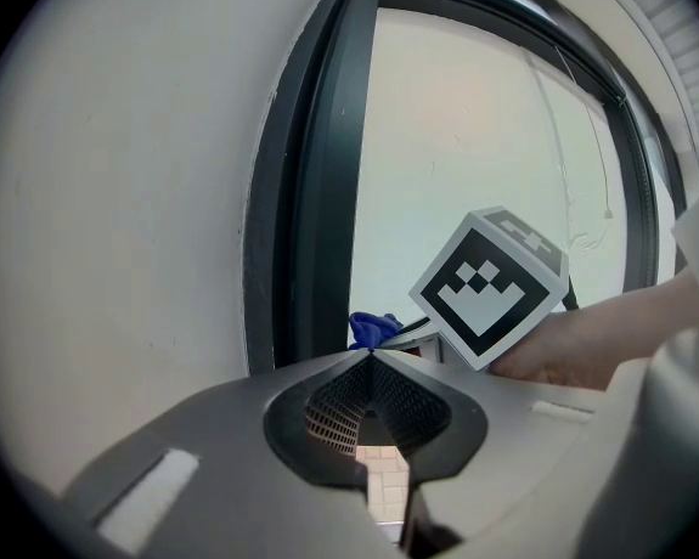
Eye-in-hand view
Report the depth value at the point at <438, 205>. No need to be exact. 9 in
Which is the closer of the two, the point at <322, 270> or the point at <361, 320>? the point at <322, 270>
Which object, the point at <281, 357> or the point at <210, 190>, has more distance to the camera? the point at <281, 357>
